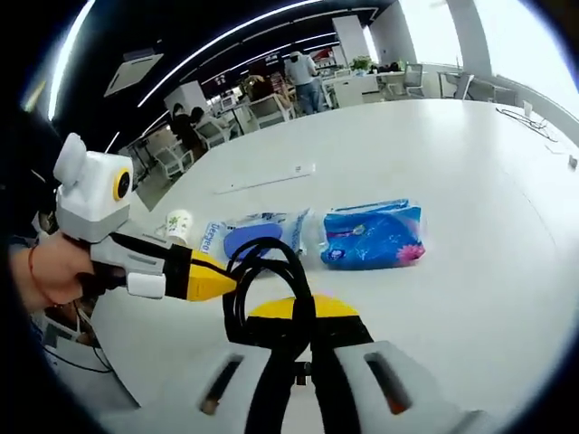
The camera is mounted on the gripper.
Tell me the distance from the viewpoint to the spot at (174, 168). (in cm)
~269.8 centimeters.

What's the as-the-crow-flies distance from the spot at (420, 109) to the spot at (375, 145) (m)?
~0.402 meters.

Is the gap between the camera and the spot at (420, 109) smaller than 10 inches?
Nope.

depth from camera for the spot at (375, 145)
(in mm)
~441 millimeters.

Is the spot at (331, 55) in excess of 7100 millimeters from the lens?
Nope.

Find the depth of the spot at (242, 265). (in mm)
~167 millimeters.

